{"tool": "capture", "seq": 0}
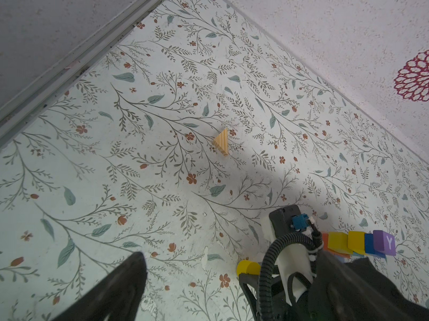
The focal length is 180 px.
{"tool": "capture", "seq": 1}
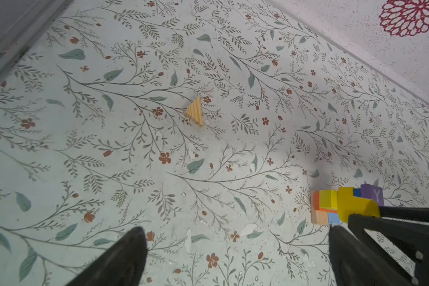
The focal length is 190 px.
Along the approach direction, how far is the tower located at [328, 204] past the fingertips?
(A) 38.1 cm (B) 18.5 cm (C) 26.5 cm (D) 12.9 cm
(B)

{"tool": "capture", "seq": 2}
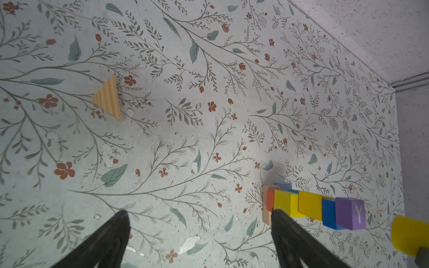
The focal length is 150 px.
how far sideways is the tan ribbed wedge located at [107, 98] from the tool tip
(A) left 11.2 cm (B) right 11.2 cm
(A)

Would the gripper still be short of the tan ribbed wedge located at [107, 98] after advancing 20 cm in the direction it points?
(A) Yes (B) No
(B)

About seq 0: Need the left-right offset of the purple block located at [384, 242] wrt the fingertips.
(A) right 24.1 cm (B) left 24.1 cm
(A)

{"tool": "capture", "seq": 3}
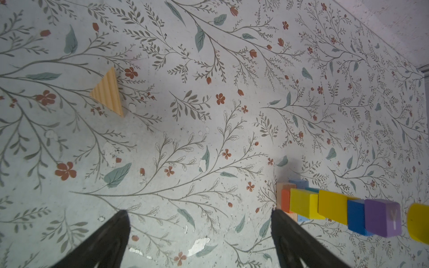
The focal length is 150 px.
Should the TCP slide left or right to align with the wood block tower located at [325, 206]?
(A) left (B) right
(B)

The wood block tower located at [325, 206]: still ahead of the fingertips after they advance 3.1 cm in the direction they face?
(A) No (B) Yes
(B)

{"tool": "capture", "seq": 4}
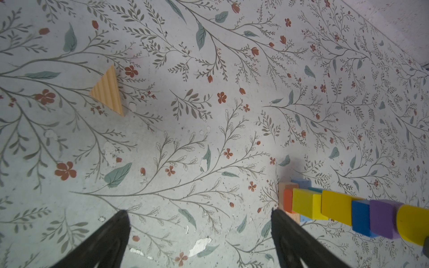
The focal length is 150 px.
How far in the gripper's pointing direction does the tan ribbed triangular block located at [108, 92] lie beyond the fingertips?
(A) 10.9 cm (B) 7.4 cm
(A)

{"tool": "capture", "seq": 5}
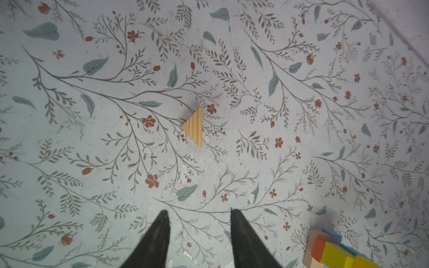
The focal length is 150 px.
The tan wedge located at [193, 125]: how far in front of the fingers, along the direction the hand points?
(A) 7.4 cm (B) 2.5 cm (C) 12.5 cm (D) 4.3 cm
(C)

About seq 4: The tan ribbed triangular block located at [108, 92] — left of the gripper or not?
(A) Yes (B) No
(A)

